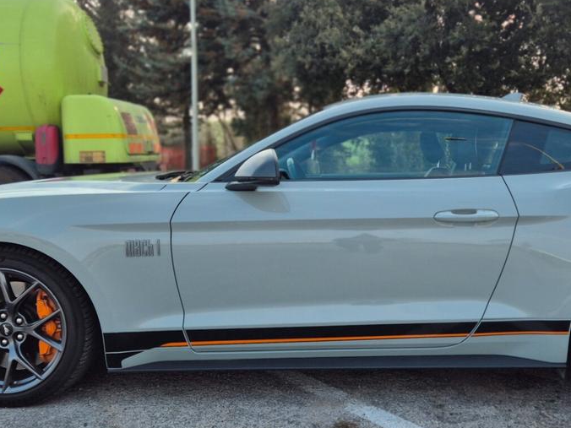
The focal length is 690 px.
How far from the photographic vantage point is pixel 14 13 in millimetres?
9014

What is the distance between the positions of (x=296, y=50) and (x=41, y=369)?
1249 centimetres

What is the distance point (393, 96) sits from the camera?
3.28m

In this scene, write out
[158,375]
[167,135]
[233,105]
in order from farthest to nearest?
[167,135]
[233,105]
[158,375]

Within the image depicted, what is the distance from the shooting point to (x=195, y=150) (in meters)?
23.1

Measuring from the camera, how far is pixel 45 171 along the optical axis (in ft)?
29.2

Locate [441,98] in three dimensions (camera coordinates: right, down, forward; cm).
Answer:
(75, -56, 326)

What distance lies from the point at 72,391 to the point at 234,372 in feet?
2.61

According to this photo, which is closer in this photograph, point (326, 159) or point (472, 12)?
point (326, 159)

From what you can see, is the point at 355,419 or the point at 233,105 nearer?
the point at 355,419

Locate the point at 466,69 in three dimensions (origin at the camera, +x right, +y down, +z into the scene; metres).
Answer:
(3.46, -2.75, 12.91)

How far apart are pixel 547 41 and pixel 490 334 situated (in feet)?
35.0

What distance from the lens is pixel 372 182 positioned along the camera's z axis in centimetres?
308

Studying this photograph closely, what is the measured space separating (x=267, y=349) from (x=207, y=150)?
95.0 ft

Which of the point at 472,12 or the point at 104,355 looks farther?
the point at 472,12

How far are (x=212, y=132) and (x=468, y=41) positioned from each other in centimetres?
2213

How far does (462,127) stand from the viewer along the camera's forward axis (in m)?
3.13

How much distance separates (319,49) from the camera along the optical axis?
569 inches

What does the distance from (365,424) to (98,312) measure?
1.29 meters

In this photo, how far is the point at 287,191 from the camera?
10.1ft

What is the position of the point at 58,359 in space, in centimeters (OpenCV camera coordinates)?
(-102, 67, 326)

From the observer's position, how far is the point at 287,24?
16.7 metres

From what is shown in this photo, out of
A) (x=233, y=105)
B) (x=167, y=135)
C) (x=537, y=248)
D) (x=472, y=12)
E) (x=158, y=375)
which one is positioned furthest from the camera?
(x=167, y=135)
